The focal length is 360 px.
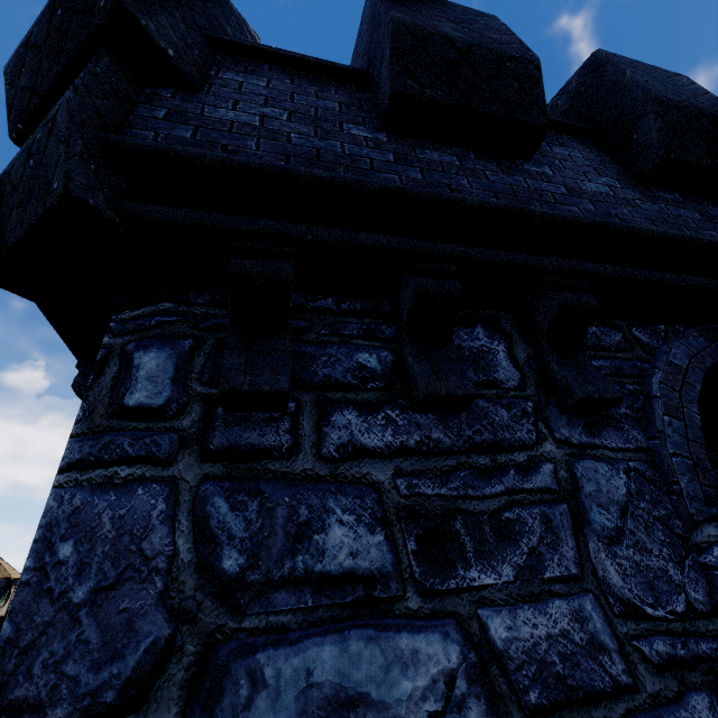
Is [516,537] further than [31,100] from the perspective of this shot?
No

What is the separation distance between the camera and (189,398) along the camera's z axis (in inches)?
69.5

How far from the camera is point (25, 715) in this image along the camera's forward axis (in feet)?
3.71

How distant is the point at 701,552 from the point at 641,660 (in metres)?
0.73

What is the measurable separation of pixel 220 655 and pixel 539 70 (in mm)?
4339

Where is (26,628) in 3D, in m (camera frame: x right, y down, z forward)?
(-1.17, 0.95, 1.26)

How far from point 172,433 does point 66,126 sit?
1.58m

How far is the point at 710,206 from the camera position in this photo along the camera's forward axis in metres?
3.50

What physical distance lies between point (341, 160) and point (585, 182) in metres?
2.22

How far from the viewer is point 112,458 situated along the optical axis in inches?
61.5

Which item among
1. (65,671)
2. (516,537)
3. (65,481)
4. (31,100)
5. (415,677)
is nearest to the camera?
(65,671)

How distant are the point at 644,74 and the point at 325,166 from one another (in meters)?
3.82

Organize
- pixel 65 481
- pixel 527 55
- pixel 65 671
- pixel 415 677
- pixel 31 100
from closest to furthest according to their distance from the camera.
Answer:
pixel 65 671, pixel 415 677, pixel 65 481, pixel 31 100, pixel 527 55

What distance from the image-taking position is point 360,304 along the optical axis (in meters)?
2.38

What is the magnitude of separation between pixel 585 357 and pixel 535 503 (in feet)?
3.64

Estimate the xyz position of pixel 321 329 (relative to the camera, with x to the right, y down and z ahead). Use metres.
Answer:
(-0.23, -0.18, 2.19)

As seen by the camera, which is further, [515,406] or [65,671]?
[515,406]

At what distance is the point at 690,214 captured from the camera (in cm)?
327

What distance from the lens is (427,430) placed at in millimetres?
1975

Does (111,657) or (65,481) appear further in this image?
(65,481)

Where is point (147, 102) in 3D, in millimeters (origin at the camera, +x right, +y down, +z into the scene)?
(-1320, -1600, 2240)

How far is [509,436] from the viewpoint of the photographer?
2.07 meters

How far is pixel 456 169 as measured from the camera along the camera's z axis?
2.70 meters
